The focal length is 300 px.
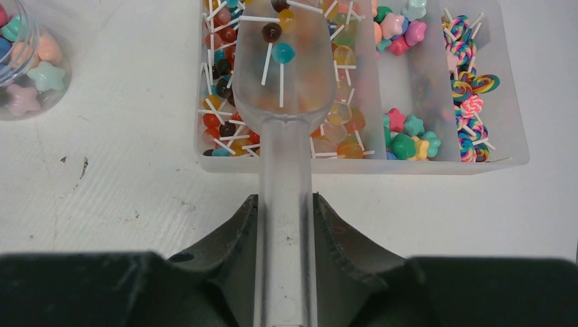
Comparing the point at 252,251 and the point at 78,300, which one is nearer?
the point at 78,300

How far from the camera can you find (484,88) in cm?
27.7

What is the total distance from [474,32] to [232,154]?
283mm

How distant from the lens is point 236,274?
0.070 meters

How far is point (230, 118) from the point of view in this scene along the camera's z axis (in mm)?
240

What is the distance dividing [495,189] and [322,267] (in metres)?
0.305

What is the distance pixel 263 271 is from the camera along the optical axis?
11.9 cm

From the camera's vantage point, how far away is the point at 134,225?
0.740 ft

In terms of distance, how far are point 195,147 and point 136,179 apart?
0.055m

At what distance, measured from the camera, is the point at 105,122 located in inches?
9.34

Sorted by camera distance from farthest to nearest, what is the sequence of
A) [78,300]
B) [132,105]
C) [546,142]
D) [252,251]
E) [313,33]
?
[546,142]
[132,105]
[313,33]
[252,251]
[78,300]

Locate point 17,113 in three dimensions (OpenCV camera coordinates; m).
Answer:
(-0.202, -0.039, 0.217)

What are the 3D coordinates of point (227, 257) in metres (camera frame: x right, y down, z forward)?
(-0.015, 0.022, 0.073)

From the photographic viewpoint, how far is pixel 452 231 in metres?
0.287

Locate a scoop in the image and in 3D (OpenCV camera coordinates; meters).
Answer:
(286,67), at (-0.001, -0.051, 0.154)

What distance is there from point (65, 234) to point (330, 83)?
0.711 ft

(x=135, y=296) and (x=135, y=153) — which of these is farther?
(x=135, y=153)

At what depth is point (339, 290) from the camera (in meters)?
0.061
